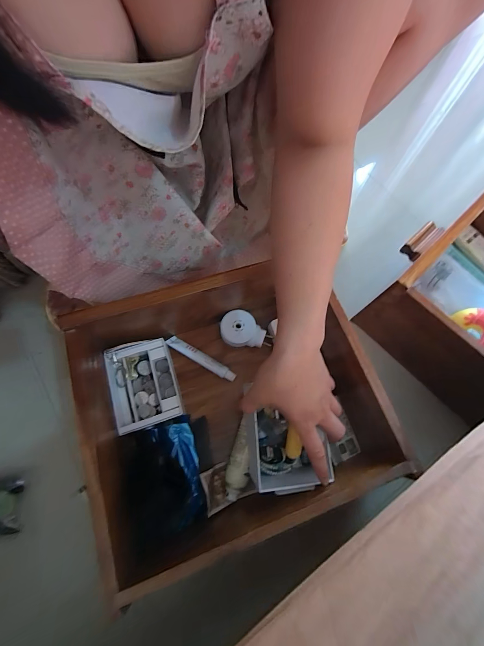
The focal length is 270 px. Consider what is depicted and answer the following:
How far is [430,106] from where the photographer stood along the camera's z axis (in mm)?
1497

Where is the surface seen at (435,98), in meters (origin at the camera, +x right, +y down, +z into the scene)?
(1.041, -1.211, 1.465)

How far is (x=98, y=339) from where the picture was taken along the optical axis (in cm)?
38.6

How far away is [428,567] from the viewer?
6.94 inches

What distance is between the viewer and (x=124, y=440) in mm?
377

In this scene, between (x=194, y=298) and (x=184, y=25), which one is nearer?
(x=184, y=25)

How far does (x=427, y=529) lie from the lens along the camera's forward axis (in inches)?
7.86

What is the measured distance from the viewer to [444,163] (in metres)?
1.526

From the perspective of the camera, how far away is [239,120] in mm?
300

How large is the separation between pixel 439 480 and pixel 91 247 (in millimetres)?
417

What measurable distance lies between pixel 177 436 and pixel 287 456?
0.495ft

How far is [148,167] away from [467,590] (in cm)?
42.6

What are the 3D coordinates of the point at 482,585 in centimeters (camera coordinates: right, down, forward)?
(13.0, 14.2, 14.7)

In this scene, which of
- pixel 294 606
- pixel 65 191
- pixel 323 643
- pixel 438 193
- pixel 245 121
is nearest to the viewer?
pixel 323 643

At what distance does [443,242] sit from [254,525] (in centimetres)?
46.5

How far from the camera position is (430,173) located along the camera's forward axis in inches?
62.70

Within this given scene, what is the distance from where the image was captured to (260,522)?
1.125 feet

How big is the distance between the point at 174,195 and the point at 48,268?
0.160 metres

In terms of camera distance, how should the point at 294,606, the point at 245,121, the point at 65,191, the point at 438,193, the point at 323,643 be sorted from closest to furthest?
the point at 323,643, the point at 294,606, the point at 65,191, the point at 245,121, the point at 438,193

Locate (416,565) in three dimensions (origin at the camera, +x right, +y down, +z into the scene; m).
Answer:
(0.117, 0.163, 0.182)

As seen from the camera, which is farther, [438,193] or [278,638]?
[438,193]

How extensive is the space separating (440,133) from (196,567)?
83.27 inches

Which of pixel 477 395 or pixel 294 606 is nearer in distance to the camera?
pixel 294 606
